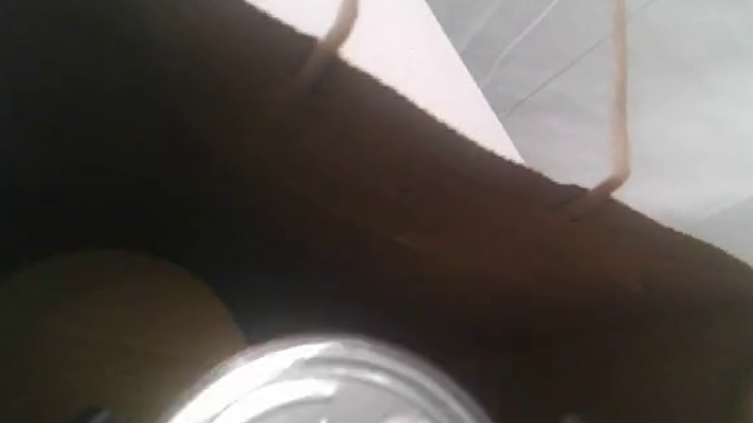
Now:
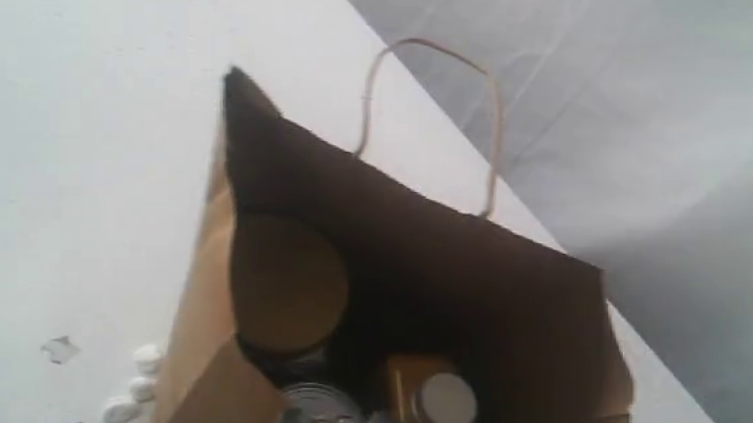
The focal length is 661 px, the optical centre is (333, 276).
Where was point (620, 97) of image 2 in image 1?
[677, 29]
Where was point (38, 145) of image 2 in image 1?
out of view
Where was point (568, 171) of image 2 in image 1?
[583, 125]
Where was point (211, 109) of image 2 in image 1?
out of view
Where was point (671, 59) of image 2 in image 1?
out of view
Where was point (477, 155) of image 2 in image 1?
[469, 89]
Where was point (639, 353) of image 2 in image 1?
hidden
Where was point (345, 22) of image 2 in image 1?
out of view
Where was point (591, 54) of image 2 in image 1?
out of view
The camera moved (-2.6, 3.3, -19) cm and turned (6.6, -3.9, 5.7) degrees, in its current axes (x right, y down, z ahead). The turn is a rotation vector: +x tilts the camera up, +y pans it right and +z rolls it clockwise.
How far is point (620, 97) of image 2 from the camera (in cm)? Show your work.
Same point in image 1: (677, 29)
Lens distortion: small
With the camera's turn undone = (677, 29) rotated by (-6.6, 3.9, -5.7) degrees = (699, 71)
Disparity in x = 699 − 620 = 79 px
Pixels from centre = 699 − 333 = 366 px
Depth = (focal length × move right − pixels from centre × move ahead) ÷ disparity = (661 × (-2.6) − 366 × (-19)) ÷ 79 = (-1718.6 − (-6954)) ÷ 79 = 5235.4 ÷ 79 = 66.3 cm
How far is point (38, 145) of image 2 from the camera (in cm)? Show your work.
Same point in image 1: out of view, so can't triangulate
Estimated depth ≈ 56.8 cm
